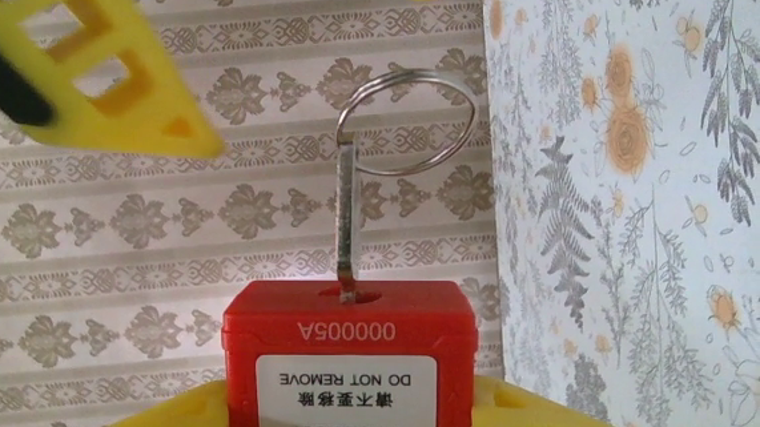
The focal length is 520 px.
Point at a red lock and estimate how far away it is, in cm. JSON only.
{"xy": [350, 397], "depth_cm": 7.6}
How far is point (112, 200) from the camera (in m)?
0.639
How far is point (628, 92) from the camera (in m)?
0.320
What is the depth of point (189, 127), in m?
0.095
